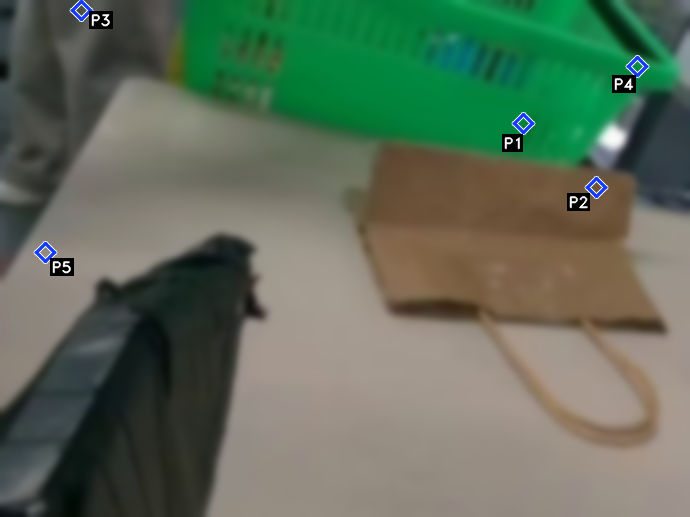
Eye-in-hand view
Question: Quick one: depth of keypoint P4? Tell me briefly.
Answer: Its depth is about 514 millimeters.

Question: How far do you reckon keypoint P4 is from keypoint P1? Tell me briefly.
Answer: Approximately 91 millimeters.

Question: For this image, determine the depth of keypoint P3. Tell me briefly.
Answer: Approximately 1206 millimeters.

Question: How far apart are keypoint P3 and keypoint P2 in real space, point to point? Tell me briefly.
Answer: 989 millimeters or so.

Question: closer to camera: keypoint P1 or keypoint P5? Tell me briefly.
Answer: Should be keypoint P5.

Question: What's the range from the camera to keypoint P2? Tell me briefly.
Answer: Maybe 475 millimeters.

